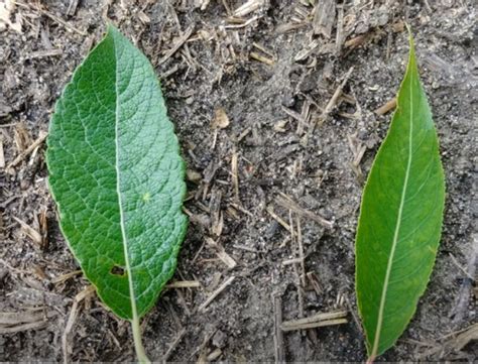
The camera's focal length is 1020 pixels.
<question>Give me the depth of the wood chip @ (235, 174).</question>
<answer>11.2 inches</answer>
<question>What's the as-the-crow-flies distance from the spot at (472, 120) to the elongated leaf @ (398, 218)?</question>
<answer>1.5 inches</answer>
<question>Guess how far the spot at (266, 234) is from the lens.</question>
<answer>11.1 inches</answer>
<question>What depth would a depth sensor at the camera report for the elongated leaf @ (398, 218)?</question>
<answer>10.6 inches</answer>
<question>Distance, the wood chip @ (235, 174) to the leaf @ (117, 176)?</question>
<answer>1.3 inches</answer>
